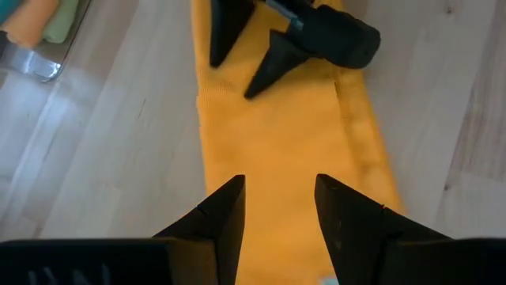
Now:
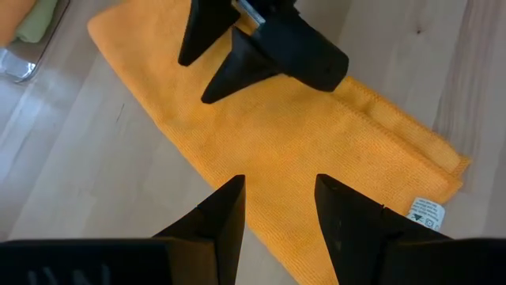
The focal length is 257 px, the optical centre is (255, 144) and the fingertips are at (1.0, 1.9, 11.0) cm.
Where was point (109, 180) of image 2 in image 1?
[134, 175]
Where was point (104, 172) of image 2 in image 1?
[129, 167]
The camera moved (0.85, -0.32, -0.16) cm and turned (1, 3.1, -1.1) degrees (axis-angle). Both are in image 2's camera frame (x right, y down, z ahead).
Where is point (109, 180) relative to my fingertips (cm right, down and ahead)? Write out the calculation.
Same point in image 1: (134, 175)
Lens distortion: small
With the camera's turn undone = (134, 175) rotated by (-1, -3.1, 1.1) degrees = (116, 178)
Shift in x = 116 - 109 = 7 px, too small to triangulate
Depth ≈ 27.6 cm
Right of the camera = (x - centre x) * depth / focal length = (109 - 255) * 27.6 / 257 = -15.7 cm
Down from the camera = (y - centre y) * depth / focal length = (180 - 144) * 27.6 / 257 = 3.9 cm
From the fingertips = (right, down, depth) - fingertips = (-15.7, 3.9, 27.6) - (1.0, 1.9, 11.0) = (-16.7, 2.0, 16.6) cm
Would the fingertips close on that exact spot? no
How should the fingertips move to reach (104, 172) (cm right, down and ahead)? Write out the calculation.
Same point in image 1: (129, 167)
Lens distortion: small
With the camera's turn undone = (129, 167) rotated by (-1, -3.1, 1.1) degrees = (111, 170)
Shift in x = 111 - 104 = 7 px, too small to triangulate
Depth ≈ 28.0 cm
Right of the camera ≈ -16.6 cm
Down from the camera ≈ 3.0 cm
From the fingertips = (right, down, depth) - fingertips = (-16.6, 3.0, 28.0) - (1.0, 1.9, 11.0) = (-17.6, 1.1, 17.0) cm
Would the fingertips close on that exact spot? no
